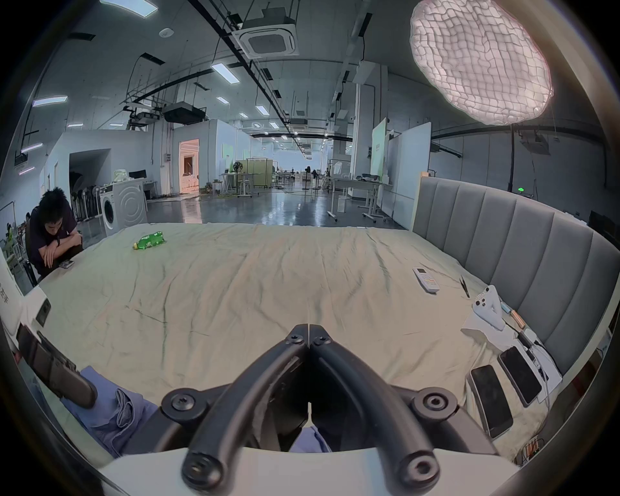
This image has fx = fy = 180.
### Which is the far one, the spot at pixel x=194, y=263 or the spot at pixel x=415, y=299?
The spot at pixel x=194, y=263

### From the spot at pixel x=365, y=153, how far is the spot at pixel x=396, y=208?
294 cm

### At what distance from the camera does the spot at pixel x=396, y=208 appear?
324 cm

